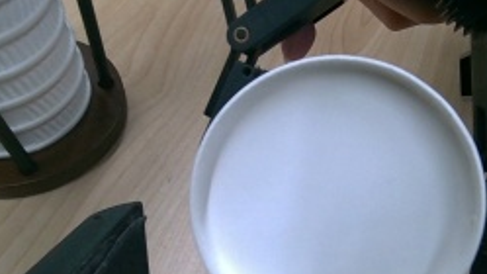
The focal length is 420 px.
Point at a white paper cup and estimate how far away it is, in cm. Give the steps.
Location: (337, 196)
Endpoints: (190, 200), (486, 200)
Span in pixels = 486 - 190 = 296 px
Real span ≈ 5.4 cm
Distance from the camera = focal length × real span / span in pixels = 420 × 5.4 / 296 = 7.7 cm
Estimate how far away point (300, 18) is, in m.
0.13
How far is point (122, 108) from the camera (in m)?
0.23
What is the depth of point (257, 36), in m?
0.12
